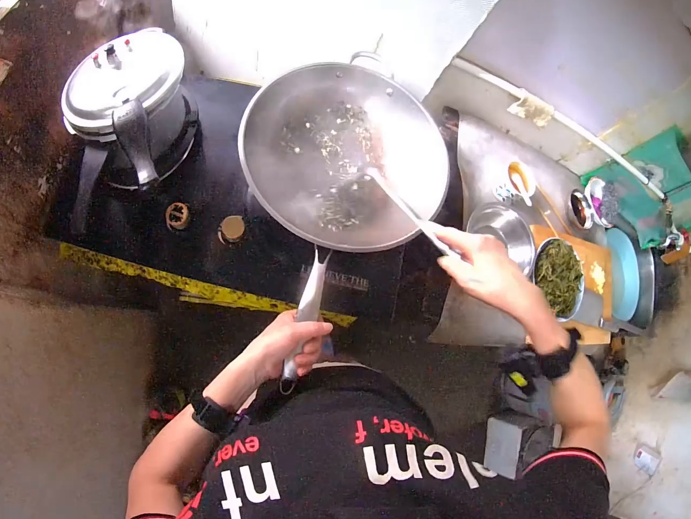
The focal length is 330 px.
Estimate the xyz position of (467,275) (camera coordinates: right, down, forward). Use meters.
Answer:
(0.136, 0.017, 0.346)

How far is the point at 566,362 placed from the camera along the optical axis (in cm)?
28.4

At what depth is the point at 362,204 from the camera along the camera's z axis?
1.900 feet

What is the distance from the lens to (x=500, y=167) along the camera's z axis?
0.700 meters

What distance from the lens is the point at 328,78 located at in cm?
53.6

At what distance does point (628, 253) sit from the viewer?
88.2 centimetres

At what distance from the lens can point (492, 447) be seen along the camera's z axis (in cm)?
130.7

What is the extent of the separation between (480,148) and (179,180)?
0.660 metres

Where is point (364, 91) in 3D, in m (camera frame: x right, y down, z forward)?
(0.039, -0.319, 0.567)

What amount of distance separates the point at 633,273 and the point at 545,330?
1.023 meters

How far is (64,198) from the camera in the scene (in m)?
0.460

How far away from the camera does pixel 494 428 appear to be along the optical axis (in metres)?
1.321

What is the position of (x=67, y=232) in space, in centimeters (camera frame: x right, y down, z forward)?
(-55.3, -5.4, 48.2)

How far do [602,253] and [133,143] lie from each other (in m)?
1.093

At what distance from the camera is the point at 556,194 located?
2.412 feet

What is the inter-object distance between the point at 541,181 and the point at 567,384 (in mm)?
627
